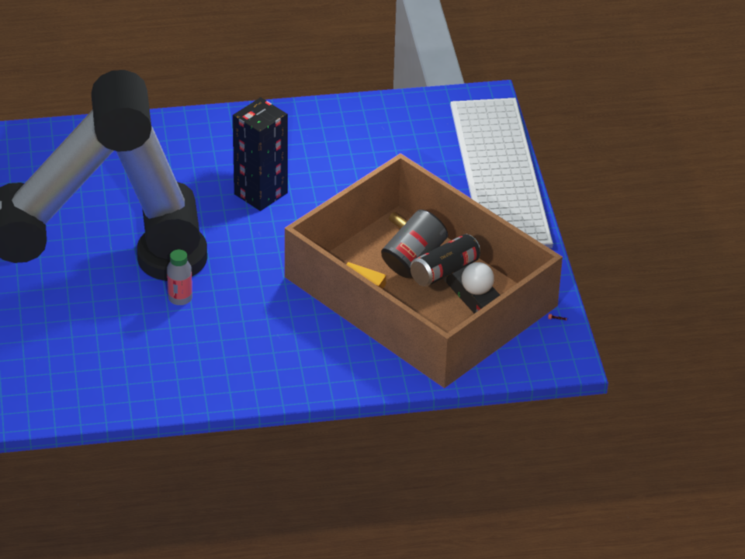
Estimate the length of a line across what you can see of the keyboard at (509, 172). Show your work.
Real size ≈ 13.3 cm
Endpoints: (468, 183), (533, 166)
Size in the image = √((533 - 468)² + (183 - 166)²) = 67 px
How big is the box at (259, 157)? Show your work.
Real size ≈ 21.5 cm
Endpoints: (259, 98), (259, 210)
Size in the image = 210 - 98 = 112 px
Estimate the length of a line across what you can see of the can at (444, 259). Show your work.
Real size ≈ 5.2 cm
Endpoints: (438, 246), (452, 273)
Size in the image = √((452 - 438)² + (273 - 246)²) = 30 px
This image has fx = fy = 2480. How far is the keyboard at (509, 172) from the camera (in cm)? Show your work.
Depth = focal length · real size / size in the image = 2480 · 13.3 / 67 = 492.3 cm
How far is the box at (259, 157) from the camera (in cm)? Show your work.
Depth = focal length · real size / size in the image = 2480 · 21.5 / 112 = 476.1 cm
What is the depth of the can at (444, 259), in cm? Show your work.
Depth = focal length · real size / size in the image = 2480 · 5.2 / 30 = 429.9 cm
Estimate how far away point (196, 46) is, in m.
6.535
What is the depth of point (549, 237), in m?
4.595
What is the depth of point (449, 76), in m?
5.862
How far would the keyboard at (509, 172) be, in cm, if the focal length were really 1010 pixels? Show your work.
Depth = focal length · real size / size in the image = 1010 · 13.3 / 67 = 200.5 cm
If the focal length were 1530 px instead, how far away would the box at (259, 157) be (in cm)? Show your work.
Depth = focal length · real size / size in the image = 1530 · 21.5 / 112 = 293.7 cm
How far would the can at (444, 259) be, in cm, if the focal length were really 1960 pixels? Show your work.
Depth = focal length · real size / size in the image = 1960 · 5.2 / 30 = 339.7 cm
